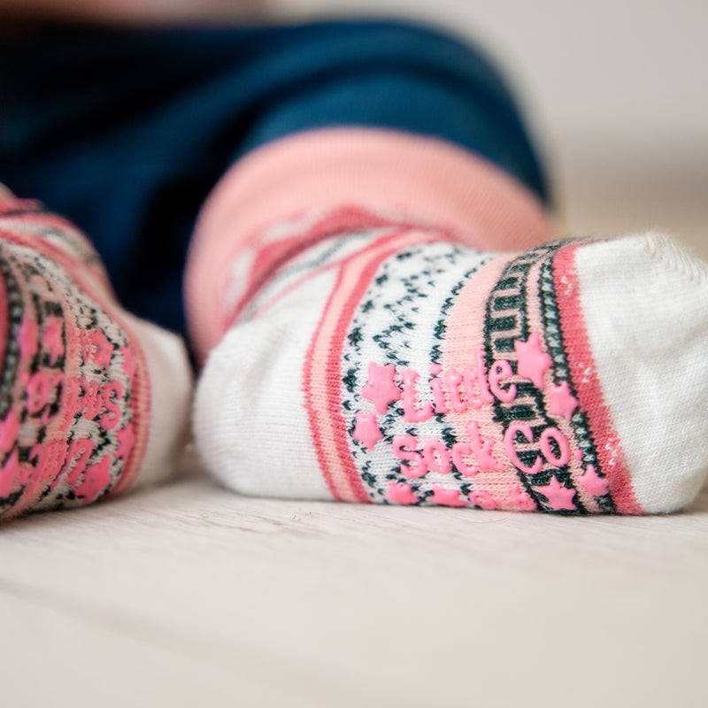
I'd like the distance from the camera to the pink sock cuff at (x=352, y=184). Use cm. 19.6 centimetres.
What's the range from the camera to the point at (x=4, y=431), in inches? 5.3 inches.
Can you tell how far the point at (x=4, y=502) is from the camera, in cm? 13.9 centimetres.
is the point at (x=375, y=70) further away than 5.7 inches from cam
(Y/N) Y.
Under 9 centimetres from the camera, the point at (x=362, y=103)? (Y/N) N.
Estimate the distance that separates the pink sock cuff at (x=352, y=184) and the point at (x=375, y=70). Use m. 0.041 metres.
